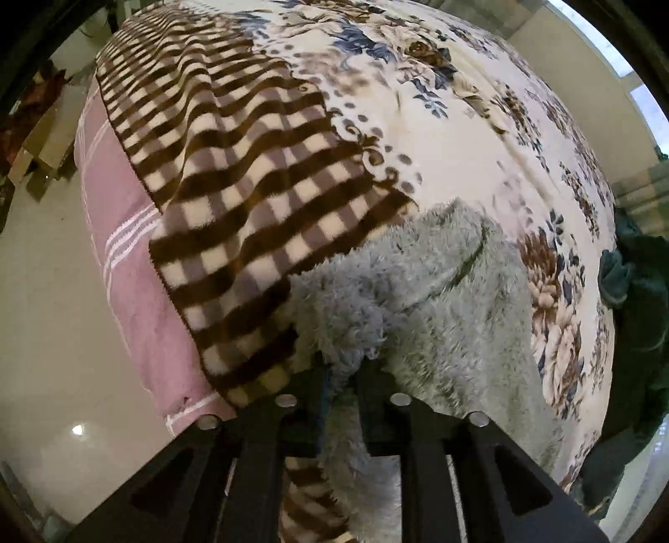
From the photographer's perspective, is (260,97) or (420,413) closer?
(420,413)

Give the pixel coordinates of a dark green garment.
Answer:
(636, 313)

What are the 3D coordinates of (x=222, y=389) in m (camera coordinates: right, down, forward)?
(-0.071, 0.067, 0.139)

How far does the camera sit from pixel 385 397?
0.079 meters

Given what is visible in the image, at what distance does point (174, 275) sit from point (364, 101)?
226mm

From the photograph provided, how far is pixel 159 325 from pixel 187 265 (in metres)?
0.045

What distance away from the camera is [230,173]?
0.505ft

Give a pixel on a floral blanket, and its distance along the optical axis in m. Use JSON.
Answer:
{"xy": [481, 138], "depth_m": 0.252}

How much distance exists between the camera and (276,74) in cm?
17.8

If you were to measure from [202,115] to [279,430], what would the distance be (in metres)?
0.205

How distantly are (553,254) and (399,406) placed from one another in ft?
1.236

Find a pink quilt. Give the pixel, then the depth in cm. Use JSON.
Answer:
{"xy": [138, 272], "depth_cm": 13.1}

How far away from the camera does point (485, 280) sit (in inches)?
5.65

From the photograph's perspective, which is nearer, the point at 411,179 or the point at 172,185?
the point at 172,185

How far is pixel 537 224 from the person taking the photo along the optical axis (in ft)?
0.877

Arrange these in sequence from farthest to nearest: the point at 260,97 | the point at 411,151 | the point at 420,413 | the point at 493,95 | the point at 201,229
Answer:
the point at 493,95 → the point at 411,151 → the point at 260,97 → the point at 201,229 → the point at 420,413

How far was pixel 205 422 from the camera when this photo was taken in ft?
0.199

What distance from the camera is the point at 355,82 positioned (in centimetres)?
20.6

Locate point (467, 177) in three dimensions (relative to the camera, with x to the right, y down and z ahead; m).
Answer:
(0.134, -0.107, 0.222)

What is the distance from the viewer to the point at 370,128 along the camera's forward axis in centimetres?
20.2
